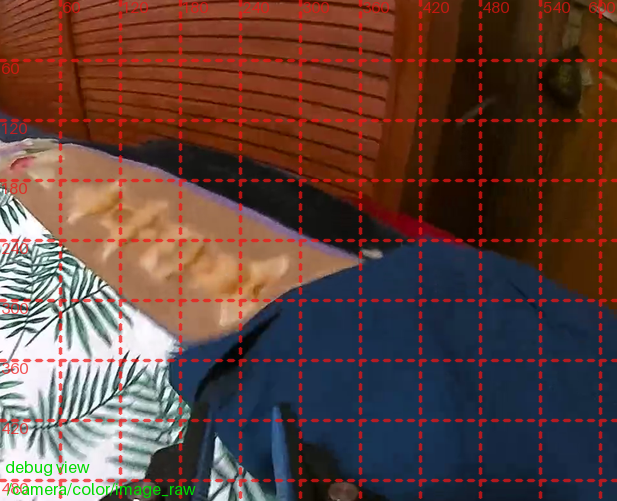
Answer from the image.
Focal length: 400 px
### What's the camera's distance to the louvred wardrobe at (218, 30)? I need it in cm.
46

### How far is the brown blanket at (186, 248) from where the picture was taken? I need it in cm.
34

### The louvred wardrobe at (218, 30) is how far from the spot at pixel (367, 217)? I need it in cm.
31

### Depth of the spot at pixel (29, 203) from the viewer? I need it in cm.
37

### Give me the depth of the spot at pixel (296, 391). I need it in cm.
18

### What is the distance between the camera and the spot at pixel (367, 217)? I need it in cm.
41

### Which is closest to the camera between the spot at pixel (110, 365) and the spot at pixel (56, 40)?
spot at pixel (110, 365)

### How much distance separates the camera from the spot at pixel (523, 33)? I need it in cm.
63

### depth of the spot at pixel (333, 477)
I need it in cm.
8

